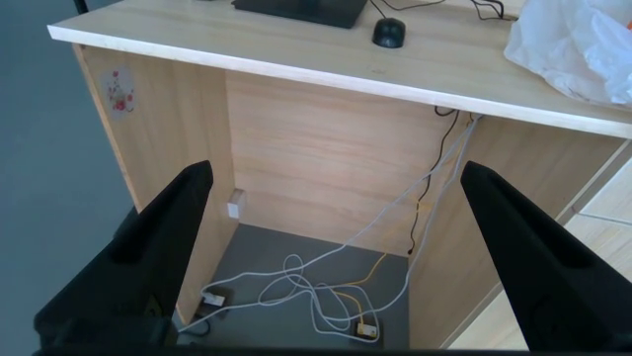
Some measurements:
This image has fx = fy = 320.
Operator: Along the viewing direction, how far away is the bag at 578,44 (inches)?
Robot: It's 15.7 in away.
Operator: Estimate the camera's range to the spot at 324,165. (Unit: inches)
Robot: The depth is 43.9 in.
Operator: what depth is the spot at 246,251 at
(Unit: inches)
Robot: 51.4 in or so.
